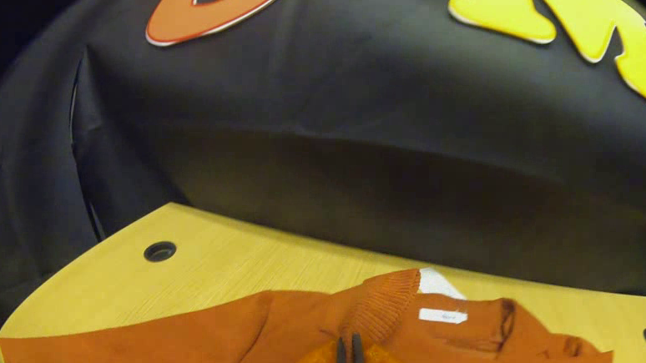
Tell me the distance between the camera and pixel (411, 53).
~22.8cm

Could you estimate how far pixel (355, 249) is from the camera?
~38.8cm

How far into the scene is pixel (337, 98), counting from the camera?
~27.3cm

